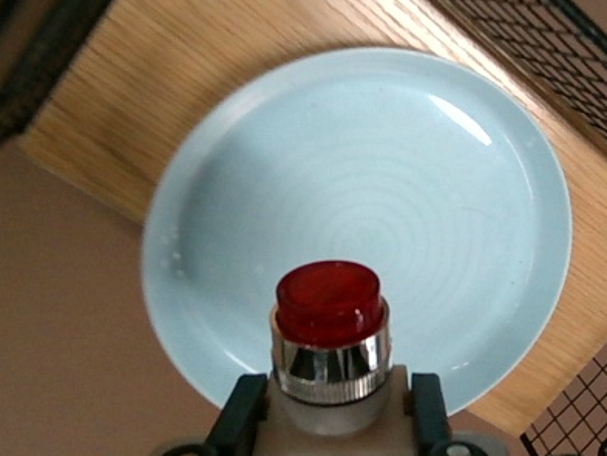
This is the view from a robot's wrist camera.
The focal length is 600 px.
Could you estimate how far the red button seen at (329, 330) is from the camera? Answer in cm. ~12.6 centimetres
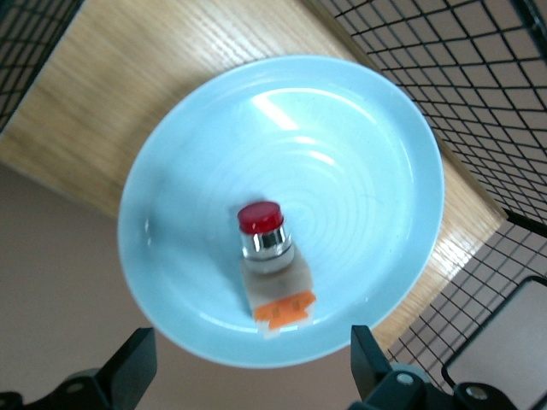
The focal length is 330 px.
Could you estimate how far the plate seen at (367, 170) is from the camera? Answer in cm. ~19.9 centimetres
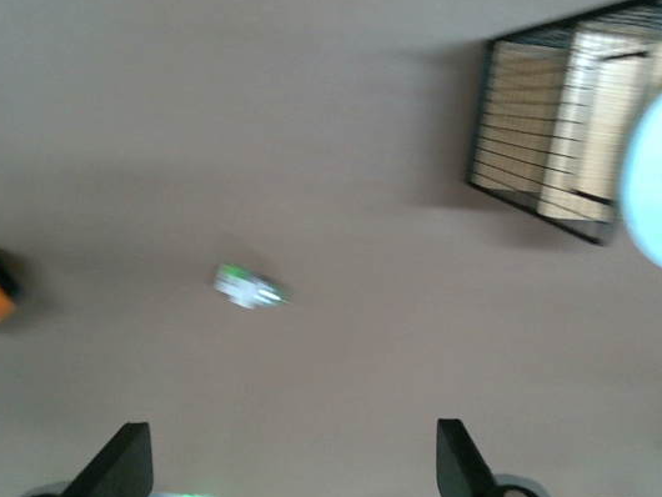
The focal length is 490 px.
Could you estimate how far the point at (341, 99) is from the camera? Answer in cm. ~51.5 centimetres
